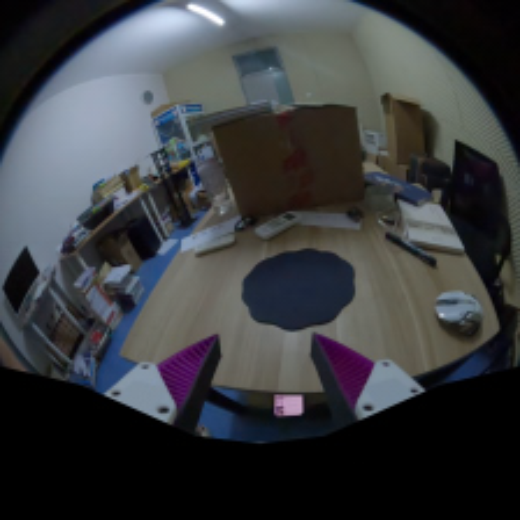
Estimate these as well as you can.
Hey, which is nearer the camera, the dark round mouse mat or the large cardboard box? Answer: the dark round mouse mat
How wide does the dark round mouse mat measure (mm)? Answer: 211 mm
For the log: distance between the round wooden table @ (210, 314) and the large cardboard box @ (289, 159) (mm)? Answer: 450 mm
